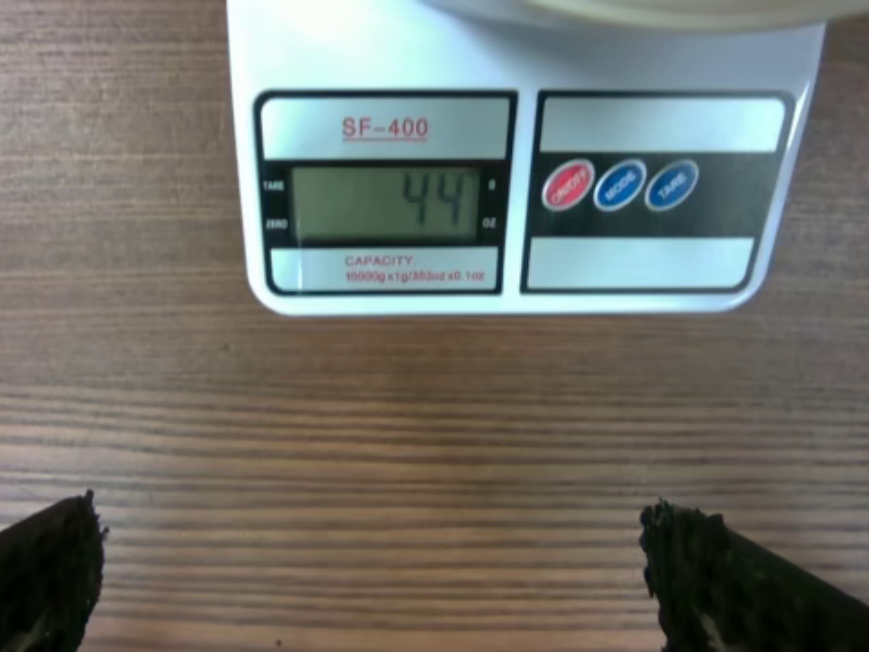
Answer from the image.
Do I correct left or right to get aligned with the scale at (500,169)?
right
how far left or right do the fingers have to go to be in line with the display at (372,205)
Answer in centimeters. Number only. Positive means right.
-0.4
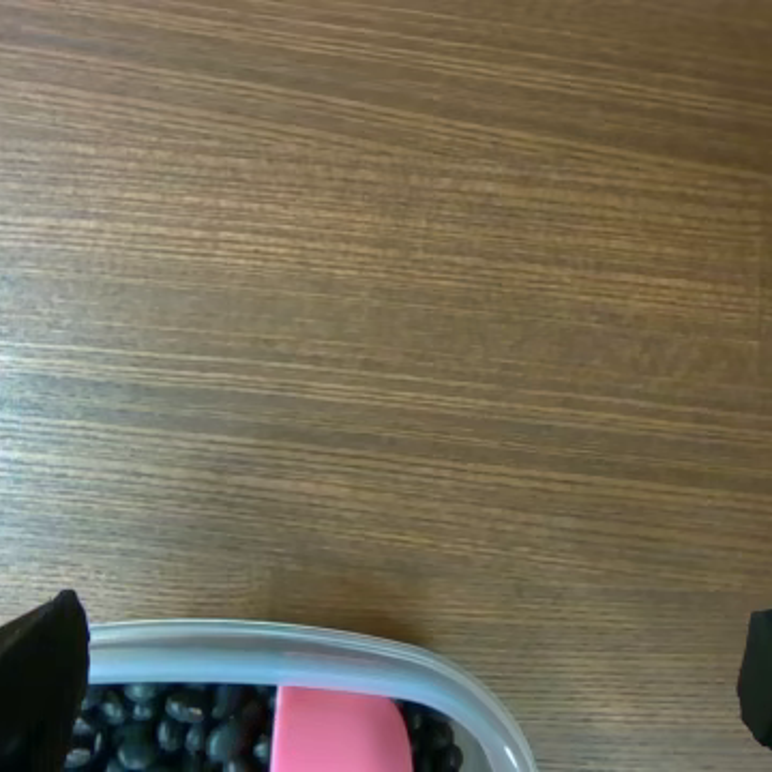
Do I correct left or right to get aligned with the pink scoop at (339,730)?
left
